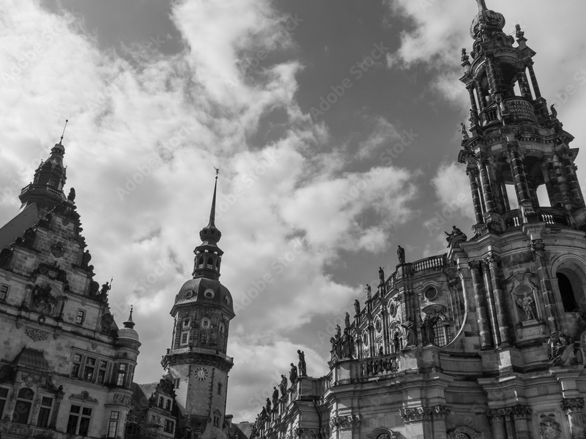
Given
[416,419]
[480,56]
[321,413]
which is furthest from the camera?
[480,56]

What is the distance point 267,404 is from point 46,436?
73.7 ft

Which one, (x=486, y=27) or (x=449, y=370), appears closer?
(x=449, y=370)

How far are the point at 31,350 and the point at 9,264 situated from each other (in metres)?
6.91

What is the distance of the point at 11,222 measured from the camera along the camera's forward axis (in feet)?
151

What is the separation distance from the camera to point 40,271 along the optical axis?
134 feet

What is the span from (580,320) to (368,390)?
12.5 meters

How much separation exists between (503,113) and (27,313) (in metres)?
38.4

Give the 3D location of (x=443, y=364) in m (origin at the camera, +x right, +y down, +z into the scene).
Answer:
(8.49, 8.18, 28.26)

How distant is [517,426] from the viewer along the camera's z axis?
84.6ft

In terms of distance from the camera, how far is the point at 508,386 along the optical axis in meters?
26.6

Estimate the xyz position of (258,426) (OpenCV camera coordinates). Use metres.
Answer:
(-3.87, 23.48, 57.35)

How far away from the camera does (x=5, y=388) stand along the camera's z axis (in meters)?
35.9

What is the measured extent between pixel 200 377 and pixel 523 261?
4865 centimetres

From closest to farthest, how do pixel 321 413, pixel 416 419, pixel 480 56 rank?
pixel 416 419 → pixel 321 413 → pixel 480 56

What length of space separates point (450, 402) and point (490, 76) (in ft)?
78.6

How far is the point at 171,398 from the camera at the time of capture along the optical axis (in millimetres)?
63725

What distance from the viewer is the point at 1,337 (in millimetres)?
37206

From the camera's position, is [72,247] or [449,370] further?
[72,247]

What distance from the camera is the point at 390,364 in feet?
94.6

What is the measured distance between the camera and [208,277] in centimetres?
7545

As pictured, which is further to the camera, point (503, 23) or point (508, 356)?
point (503, 23)

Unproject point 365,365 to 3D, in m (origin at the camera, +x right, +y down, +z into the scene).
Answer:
(4.24, 8.51, 29.34)
